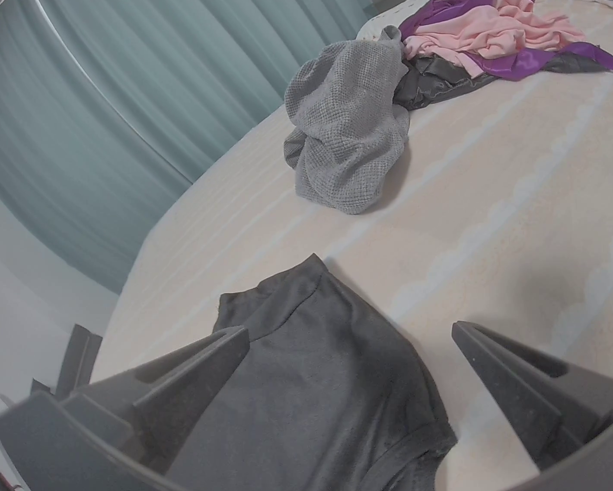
Find the distance between point (148,240) and the camera. Roughly is fine. Approx. 110 centimetres
Where along the depth axis is point (440,333), counting from the camera? Roughly is fine. Approx. 11 centimetres
What's the camera's distance to point (164,198)? Roughly is fine. Approx. 147 centimetres
Please tell me the depth of point (304,368) as seen from the camera. Roughly is fine. Approx. 15 centimetres
